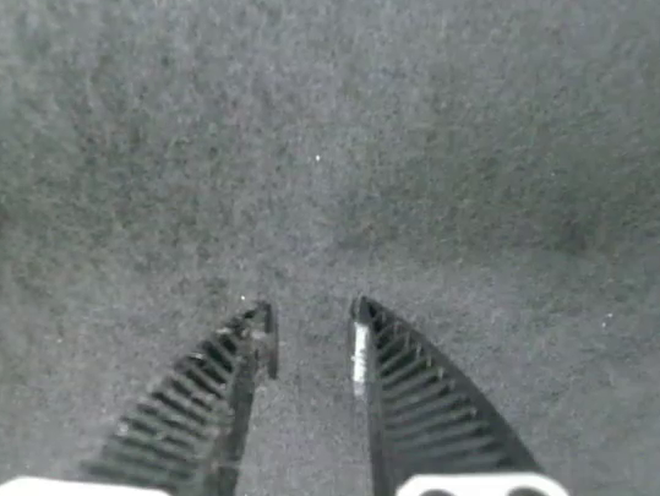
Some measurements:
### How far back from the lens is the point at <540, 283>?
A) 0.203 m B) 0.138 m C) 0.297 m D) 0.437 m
B)

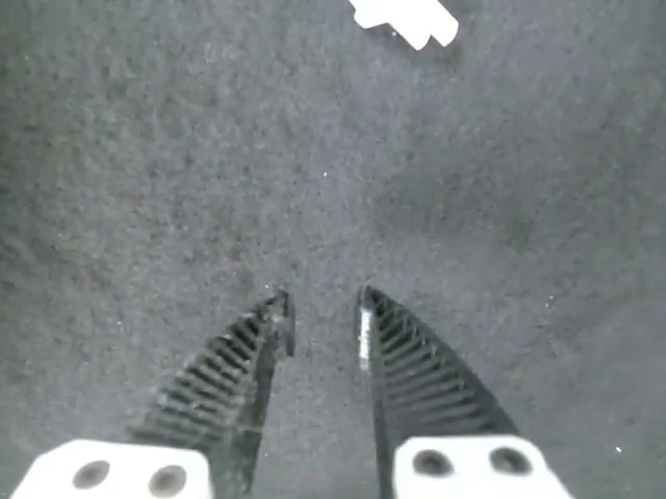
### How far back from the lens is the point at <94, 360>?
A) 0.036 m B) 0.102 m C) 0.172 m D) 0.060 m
C)

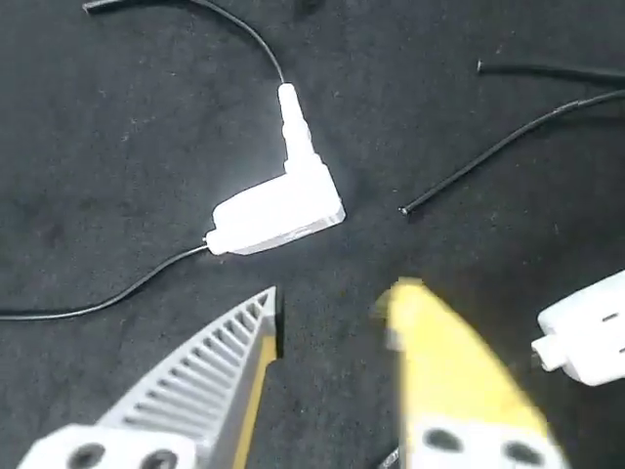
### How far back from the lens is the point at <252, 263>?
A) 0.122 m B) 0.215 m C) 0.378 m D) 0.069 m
B)

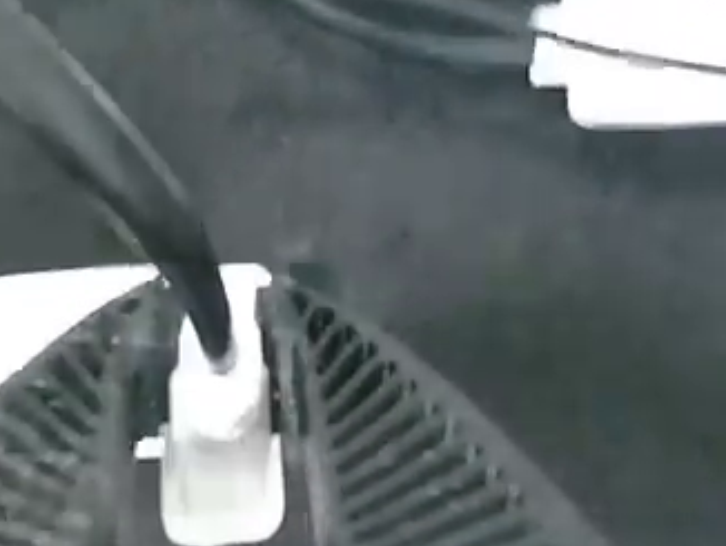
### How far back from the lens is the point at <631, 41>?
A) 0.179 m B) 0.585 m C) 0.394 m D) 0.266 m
A)

